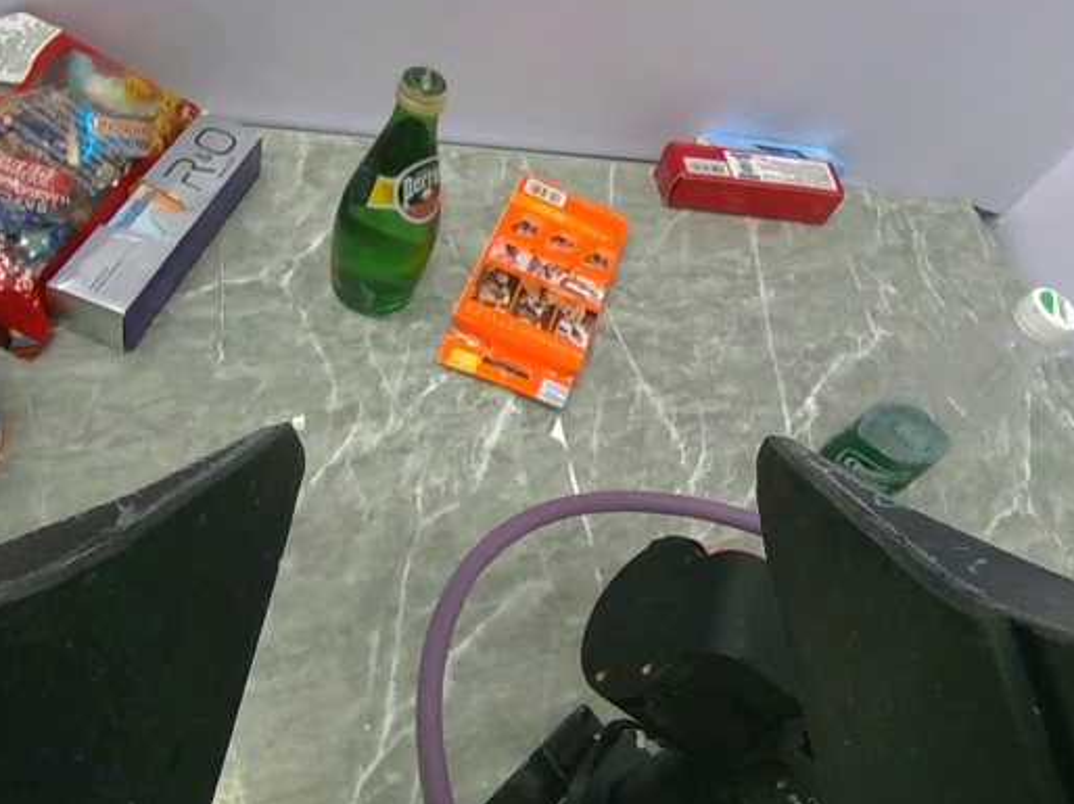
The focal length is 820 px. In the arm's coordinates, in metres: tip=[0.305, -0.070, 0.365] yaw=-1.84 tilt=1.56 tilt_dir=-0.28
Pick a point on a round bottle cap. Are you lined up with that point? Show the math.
Round bottle cap: pixel (1045, 314)
Where the gripper would land if lowered vertically: (318, 801)
Gap right in the picture: about 0.340 m
Gap up in the picture: about 0.232 m
Picture right, in the arm's axes = (cos(yaw), sin(yaw)) = (cos(-1.84), sin(-1.84)) = (-0.266, -0.964)
Picture up, in the arm's axes = (-sin(yaw), cos(yaw)) = (0.964, -0.266)
Move = gap right * picture right + gap up * picture up = 0.340 * (-0.266, -0.964) + 0.232 * (0.964, -0.266) = (0.133, -0.389) m
Goal = tip + move = (0.305, -0.070) + (0.133, -0.389) = (0.438, -0.459) m
Length of the move = sqrt(0.133^2 + (-0.389)^2) = 0.411 m
Lined up (within 0.02 m)? 0.411 >= 0.02, so no
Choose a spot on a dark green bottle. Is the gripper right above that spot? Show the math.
Dark green bottle: pixel (385, 230)
Where the gripper would land if lowered vertically: (318, 801)
Gap right in the picture: about -0.026 m (as if seen from straight overhead; perspective puts the point's pixel right of the landing spot)
Gap up in the picture: about 0.305 m
Picture right, in the arm's axes = (cos(yaw), sin(yaw)) = (cos(-1.84), sin(-1.84)) = (-0.266, -0.964)
Picture up, in the arm's axes = (-sin(yaw), cos(yaw)) = (0.964, -0.266)
Move = gap right * picture right + gap up * picture up = -0.026 * (-0.266, -0.964) + 0.305 * (0.964, -0.266) = (0.301, -0.056) m
Goal = tip + move = (0.305, -0.070) + (0.301, -0.056) = (0.606, -0.126) m
Length of the move = sqrt(0.301^2 + (-0.056)^2) = 0.306 m
Lined up (within 0.02 m)? 0.306 >= 0.02, so no
